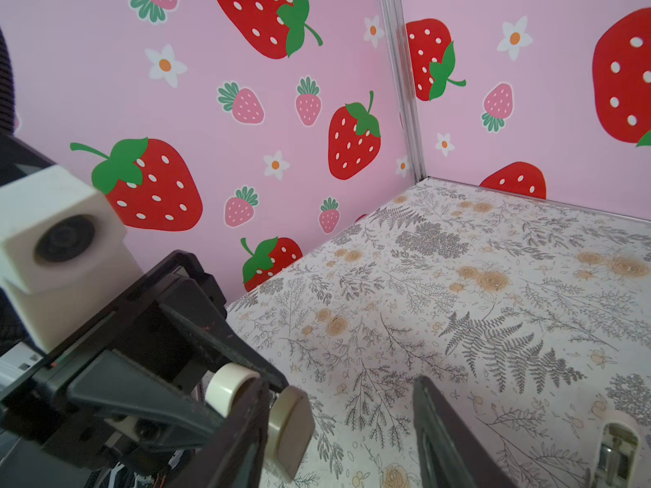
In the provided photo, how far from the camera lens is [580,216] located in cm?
46.4

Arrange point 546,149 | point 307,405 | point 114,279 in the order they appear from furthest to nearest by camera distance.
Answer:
1. point 546,149
2. point 114,279
3. point 307,405

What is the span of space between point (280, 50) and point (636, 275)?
71.1cm

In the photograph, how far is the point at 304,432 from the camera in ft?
0.424

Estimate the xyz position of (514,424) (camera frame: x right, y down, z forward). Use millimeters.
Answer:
(199, 176, 278)

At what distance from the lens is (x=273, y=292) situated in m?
0.612

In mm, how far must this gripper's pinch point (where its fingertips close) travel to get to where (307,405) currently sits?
41

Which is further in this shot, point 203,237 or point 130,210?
point 203,237

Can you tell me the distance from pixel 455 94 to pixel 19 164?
739 mm

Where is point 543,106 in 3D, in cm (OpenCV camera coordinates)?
(41.3, -24.4, 48.5)

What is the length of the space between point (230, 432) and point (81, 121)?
614 mm

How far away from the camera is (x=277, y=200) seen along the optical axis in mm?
681

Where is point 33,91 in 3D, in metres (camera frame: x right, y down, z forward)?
(-0.453, -0.223, 0.449)

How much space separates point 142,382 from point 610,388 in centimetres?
41.2

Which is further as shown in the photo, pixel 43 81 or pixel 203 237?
pixel 203 237

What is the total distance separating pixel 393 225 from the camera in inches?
25.78

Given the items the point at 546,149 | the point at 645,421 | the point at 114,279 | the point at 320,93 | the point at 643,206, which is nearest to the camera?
the point at 114,279

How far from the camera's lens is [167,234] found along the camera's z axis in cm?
59.6

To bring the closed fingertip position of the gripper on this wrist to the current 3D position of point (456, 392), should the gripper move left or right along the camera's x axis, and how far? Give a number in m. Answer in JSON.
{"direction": "right", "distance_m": 0.153}

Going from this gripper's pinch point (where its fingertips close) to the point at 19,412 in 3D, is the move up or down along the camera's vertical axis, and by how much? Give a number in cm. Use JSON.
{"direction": "down", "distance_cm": 1.9}

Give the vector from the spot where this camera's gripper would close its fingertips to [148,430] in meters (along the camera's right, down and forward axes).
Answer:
(-0.096, 0.042, 0.055)

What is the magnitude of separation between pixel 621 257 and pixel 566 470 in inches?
12.11

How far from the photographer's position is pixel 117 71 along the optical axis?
48.4 centimetres

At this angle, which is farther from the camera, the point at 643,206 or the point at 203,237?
the point at 203,237

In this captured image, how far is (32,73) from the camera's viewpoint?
1.450 feet

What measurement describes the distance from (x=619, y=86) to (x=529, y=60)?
146 millimetres

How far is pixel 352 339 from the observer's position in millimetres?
438
